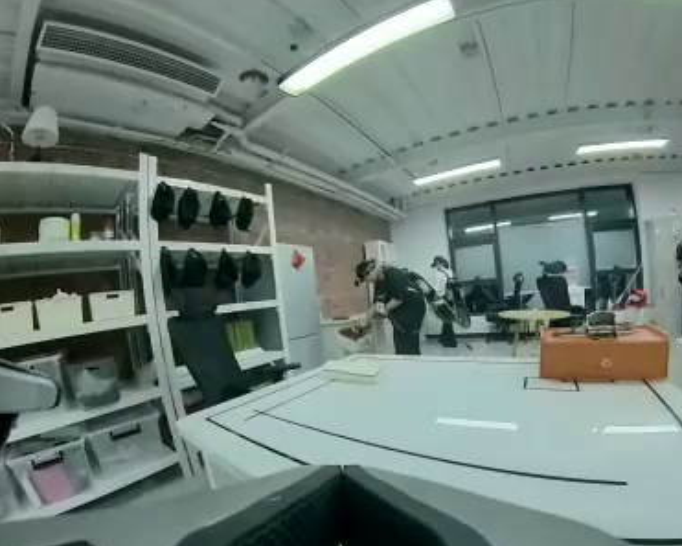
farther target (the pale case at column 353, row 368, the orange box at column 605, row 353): The pale case.
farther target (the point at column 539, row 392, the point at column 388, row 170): The point at column 388, row 170.
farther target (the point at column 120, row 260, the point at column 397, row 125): The point at column 397, row 125.
